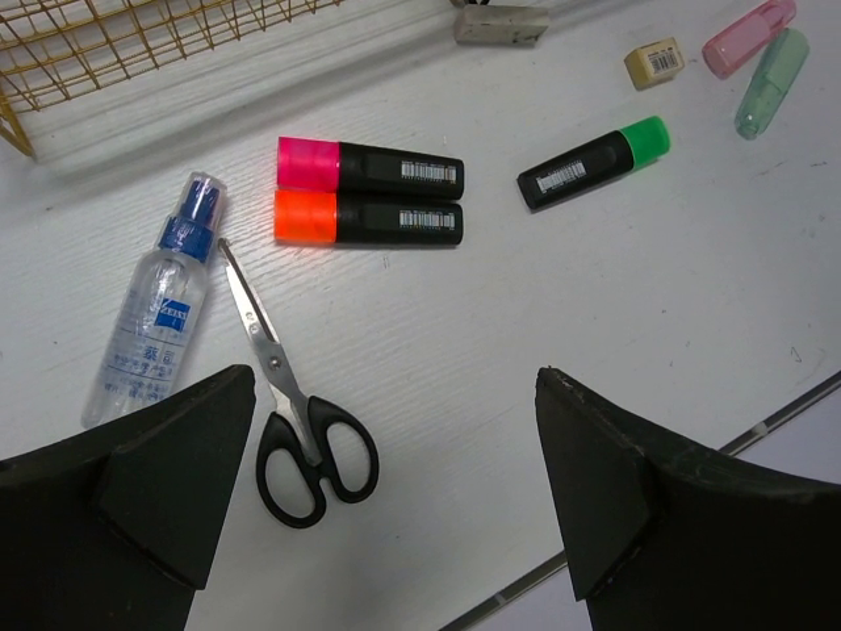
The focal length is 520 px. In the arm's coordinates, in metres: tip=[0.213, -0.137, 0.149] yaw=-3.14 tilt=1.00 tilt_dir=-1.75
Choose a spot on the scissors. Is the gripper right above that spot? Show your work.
Scissors: pixel (296, 421)
Where the gripper would land: (333, 373)
Gap right in the image ~ -0.020 m
Gap up in the image ~ -0.026 m
Image right, in the arm's axes = (cos(yaw), sin(yaw)) = (cos(-3.14), sin(-3.14)) = (-1.000, -0.002)
Image up, in the arm's axes = (-sin(yaw), cos(yaw)) = (0.002, -1.000)
Move = gap right * image right + gap up * image up = -0.020 * (-1.000, -0.002) + (-0.026) * (0.002, -1.000) = (0.020, 0.026) m
Target = tip + move = (0.213, -0.137) + (0.020, 0.026) = (0.233, -0.111) m
Length of the move = sqrt(0.020**2 + 0.026**2) = 0.033 m
Lined up (within 0.02 m)? 0.033 >= 0.02, so no
